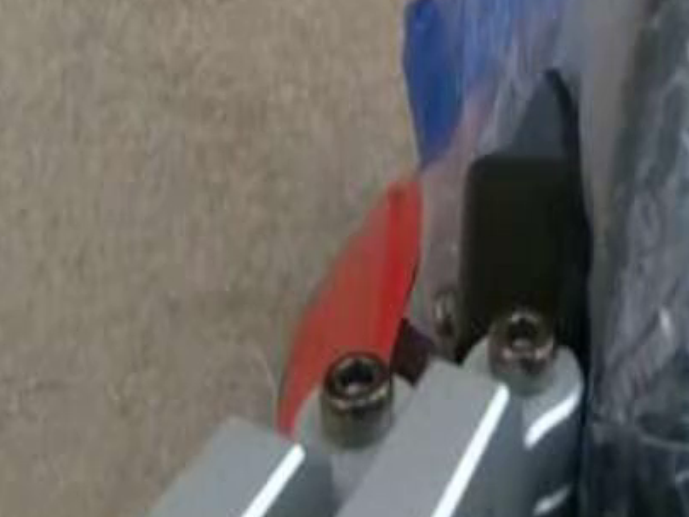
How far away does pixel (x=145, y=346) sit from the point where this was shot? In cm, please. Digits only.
34.3

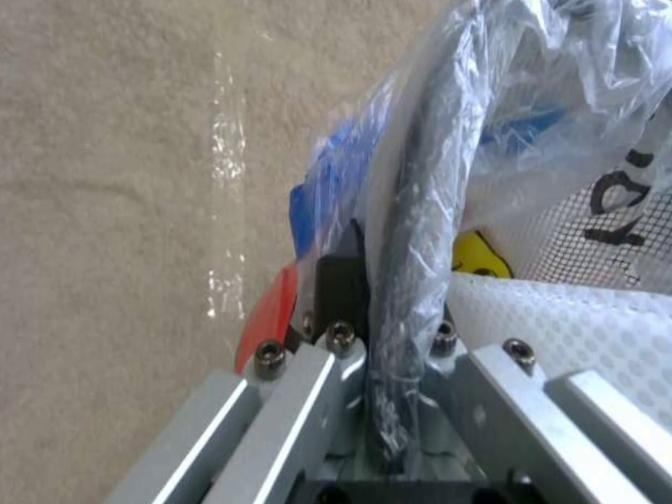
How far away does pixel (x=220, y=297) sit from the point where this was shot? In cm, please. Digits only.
42.6

